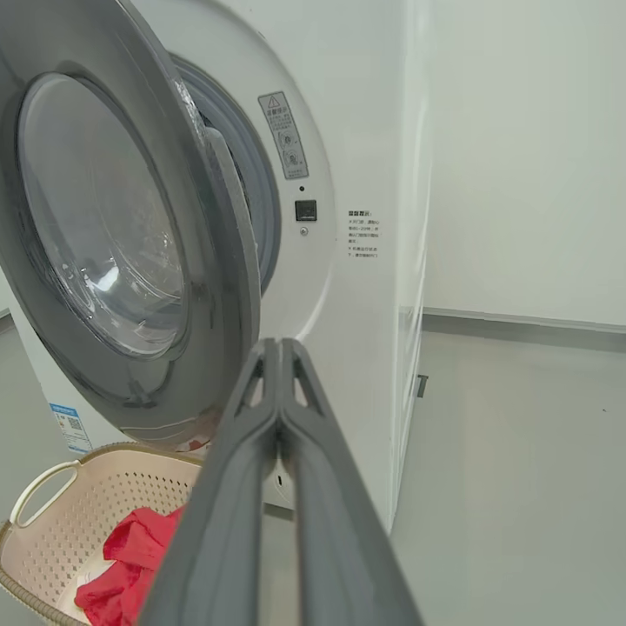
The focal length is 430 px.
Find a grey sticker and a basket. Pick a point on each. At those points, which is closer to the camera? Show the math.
Grey sticker: pixel (275, 105), depth ≈ 39.8 cm
Basket: pixel (128, 476), depth ≈ 65.6 cm
Compare the depths: 39.8 < 65.6
Closer to the camera: grey sticker
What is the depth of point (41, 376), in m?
0.748
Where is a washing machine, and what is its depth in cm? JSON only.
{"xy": [197, 149], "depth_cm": 25.0}
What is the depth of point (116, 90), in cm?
27.1
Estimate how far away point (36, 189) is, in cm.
40.7
